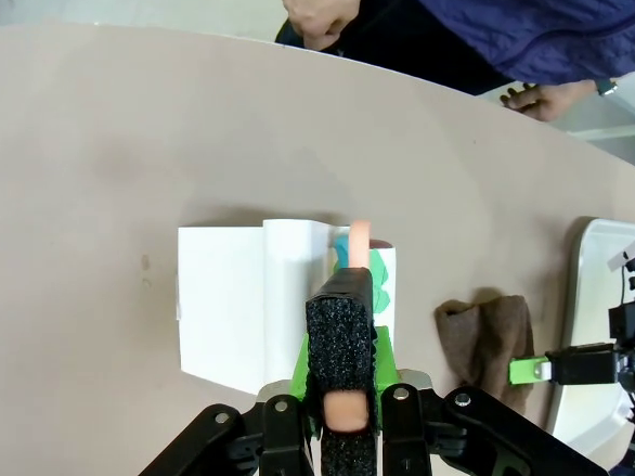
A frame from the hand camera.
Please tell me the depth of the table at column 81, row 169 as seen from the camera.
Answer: 234 mm
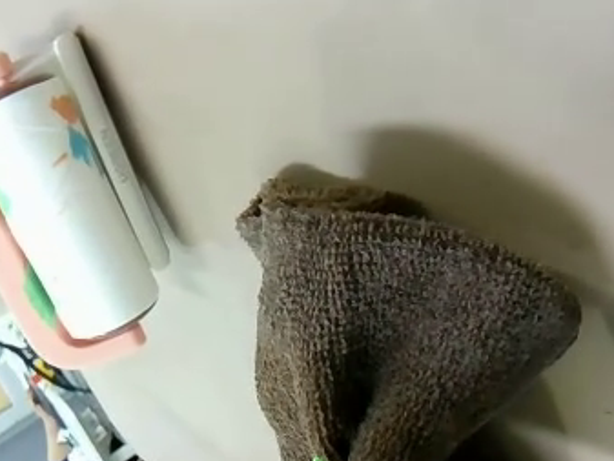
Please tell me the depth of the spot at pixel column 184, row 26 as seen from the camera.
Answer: 188 mm
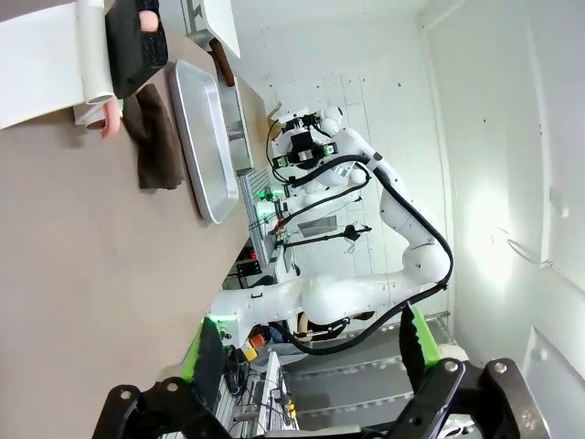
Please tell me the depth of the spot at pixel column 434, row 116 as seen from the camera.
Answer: 3122 mm
